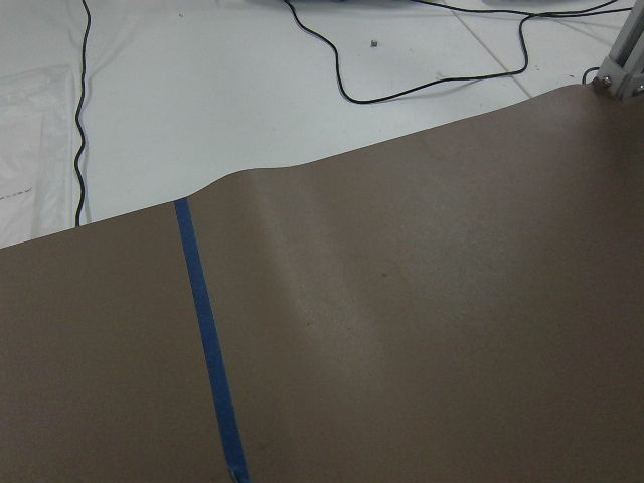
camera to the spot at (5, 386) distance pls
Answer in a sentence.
Seen from the camera, the spot at (5, 386) lies at a depth of 284 mm.
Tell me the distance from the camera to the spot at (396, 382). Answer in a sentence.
As far as I can tell, the spot at (396, 382) is 273 mm from the camera.
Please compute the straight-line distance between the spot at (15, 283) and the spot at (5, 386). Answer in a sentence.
The 3D distance between the spot at (15, 283) and the spot at (5, 386) comes to 75 mm.
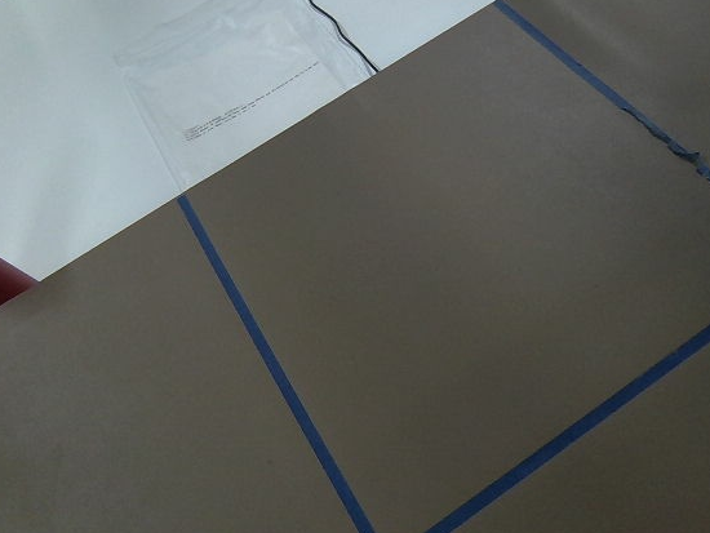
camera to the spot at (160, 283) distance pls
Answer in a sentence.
Seen from the camera, the spot at (160, 283) lies at a depth of 578 mm.
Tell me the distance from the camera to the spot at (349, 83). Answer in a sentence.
As far as I can tell, the spot at (349, 83) is 780 mm from the camera.
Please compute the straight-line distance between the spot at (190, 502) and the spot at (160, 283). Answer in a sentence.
The 3D distance between the spot at (190, 502) and the spot at (160, 283) comes to 203 mm.
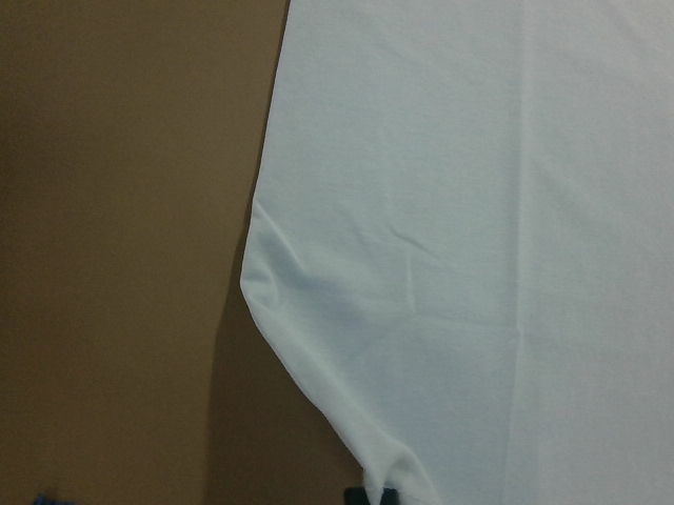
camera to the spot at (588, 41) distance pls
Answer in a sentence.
Seen from the camera, the spot at (588, 41) lies at a depth of 306 mm.
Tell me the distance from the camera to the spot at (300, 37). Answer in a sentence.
As far as I can tell, the spot at (300, 37) is 260 mm from the camera.
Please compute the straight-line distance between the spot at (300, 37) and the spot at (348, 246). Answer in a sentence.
The 3D distance between the spot at (300, 37) and the spot at (348, 246) comes to 116 mm.
